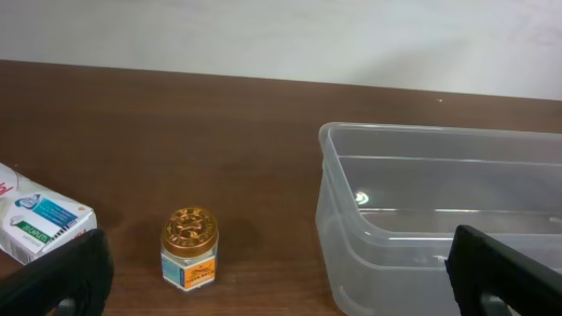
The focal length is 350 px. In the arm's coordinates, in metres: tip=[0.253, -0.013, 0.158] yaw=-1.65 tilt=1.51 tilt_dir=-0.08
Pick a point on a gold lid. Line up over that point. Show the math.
Gold lid: pixel (189, 249)
Going straight down, the gripper lands: below the picture
Gap right in the picture: about -0.050 m
Gap up in the picture: about 0.098 m
Picture right, in the arm's axes = (cos(yaw), sin(yaw)) = (cos(-1.65), sin(-1.65)) = (-0.079, -0.997)
Picture up, in the arm's axes = (-sin(yaw), cos(yaw)) = (0.997, -0.079)
Move = gap right * picture right + gap up * picture up = -0.050 * (-0.079, -0.997) + 0.098 * (0.997, -0.079) = (0.102, 0.042) m
Goal = tip + move = (0.253, -0.013) + (0.102, 0.042) = (0.355, 0.029) m
Distance to move = sqrt(0.102^2 + 0.042^2) = 0.110 m
Lined up before the move (within 0.02 m)? 0.110 >= 0.02, so no
